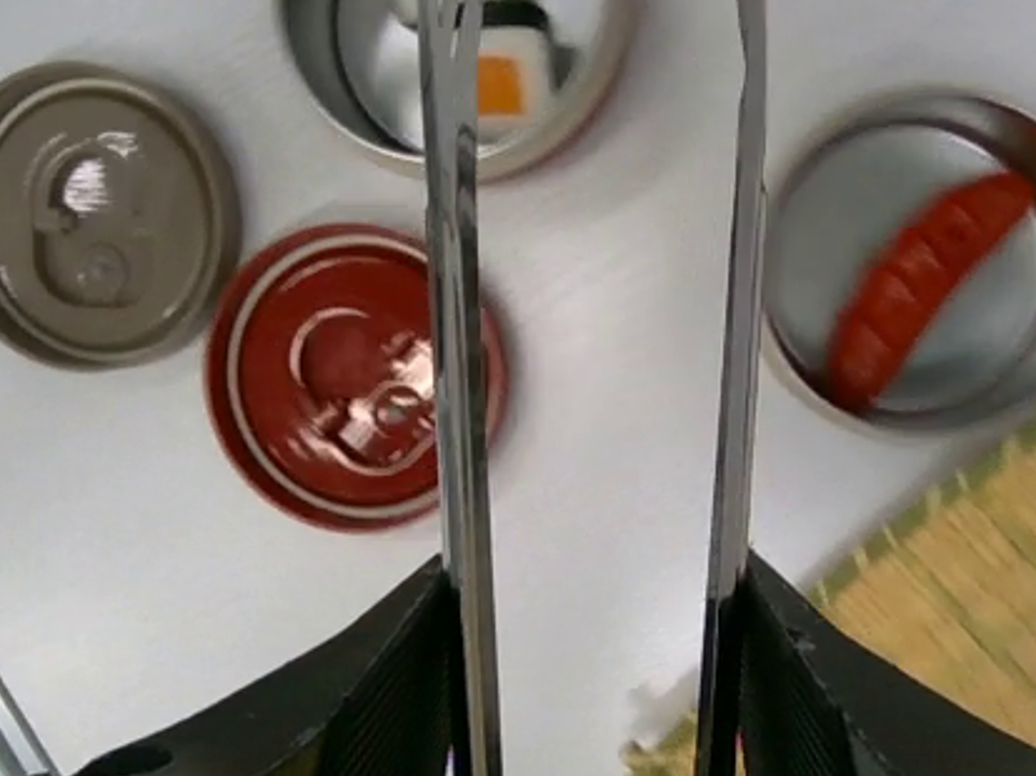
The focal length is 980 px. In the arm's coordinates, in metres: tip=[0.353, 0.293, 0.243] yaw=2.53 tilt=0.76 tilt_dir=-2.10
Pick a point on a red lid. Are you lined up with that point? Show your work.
Red lid: at (321, 351)
Where the gripper would land, going straight down: (651, 417)
Error right in the image ~ -0.128 m
Error up in the image ~ 0.024 m
Image right, in the arm's axes = (cos(yaw), sin(yaw)) = (cos(2.53), sin(2.53)) = (-0.819, 0.574)
Image up, in the arm's axes = (-sin(yaw), cos(yaw)) = (-0.574, -0.819)
Move = error right * image right + error up * image up = -0.128 * (-0.819, 0.574) + 0.024 * (-0.574, -0.819) = (0.091, -0.093) m
Goal = tip + move = (0.353, 0.293) + (0.091, -0.093) = (0.444, 0.200) m
Length of the move = sqrt(0.091**2 + (-0.093)**2) = 0.130 m
Lined up (within 0.02 m)? 0.130 >= 0.02, so no
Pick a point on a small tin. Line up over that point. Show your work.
Small tin: at (86, 191)
Where the gripper would land, going straight down: (651, 417)
Error right in the image ~ -0.223 m
Error up in the image ~ 0.087 m
Image right, in the arm's axes = (cos(yaw), sin(yaw)) = (cos(2.53), sin(2.53)) = (-0.819, 0.574)
Image up, in the arm's axes = (-sin(yaw), cos(yaw)) = (-0.574, -0.819)
Move = error right * image right + error up * image up = -0.223 * (-0.819, 0.574) + 0.087 * (-0.574, -0.819) = (0.133, -0.199) m
Goal = tip + move = (0.353, 0.293) + (0.133, -0.199) = (0.486, 0.094) m
Length of the move = sqrt(0.133**2 + (-0.199)**2) = 0.239 m
Lined up to begin with (within 0.02 m)? 0.239 >= 0.02, so no
